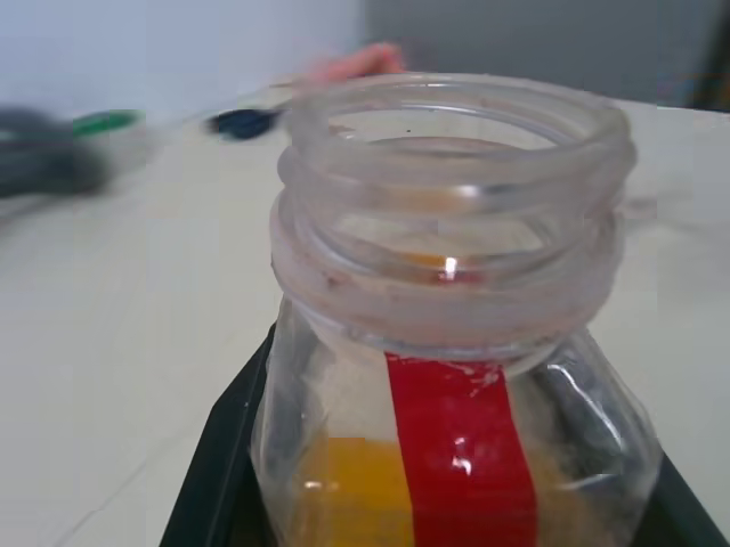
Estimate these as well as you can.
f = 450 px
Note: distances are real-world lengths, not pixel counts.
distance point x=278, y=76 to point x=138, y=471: 72.2 cm
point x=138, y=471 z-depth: 20.9 cm
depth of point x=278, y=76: 78.1 cm
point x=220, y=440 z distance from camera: 6.7 cm
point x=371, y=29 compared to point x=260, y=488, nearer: point x=260, y=488
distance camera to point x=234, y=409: 7.4 cm
